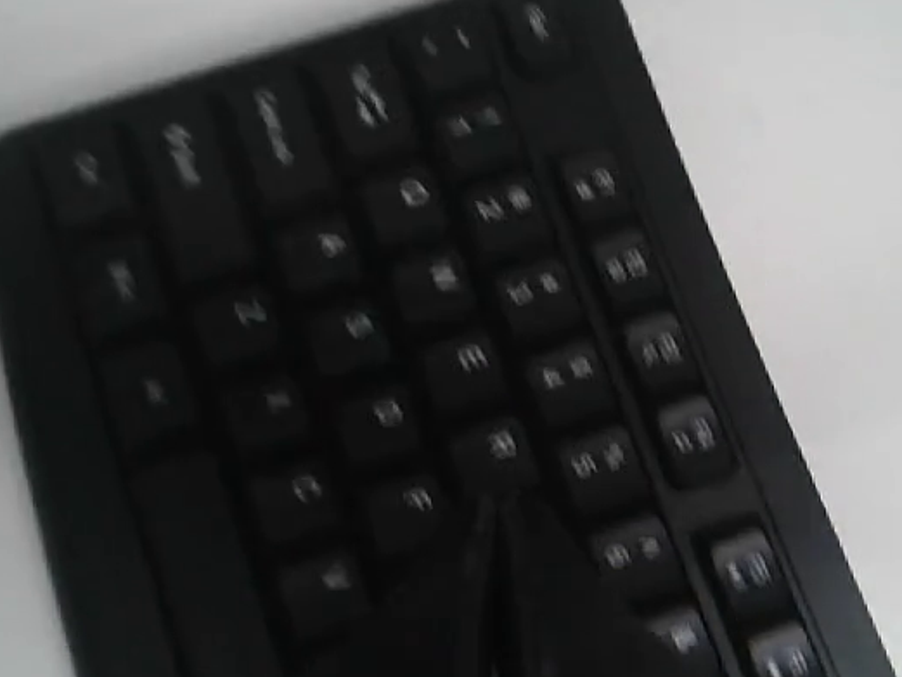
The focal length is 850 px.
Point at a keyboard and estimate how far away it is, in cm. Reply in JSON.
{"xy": [347, 283], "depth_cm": 17.1}
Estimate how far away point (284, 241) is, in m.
0.171
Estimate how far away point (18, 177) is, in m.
0.175
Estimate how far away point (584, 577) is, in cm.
9.1
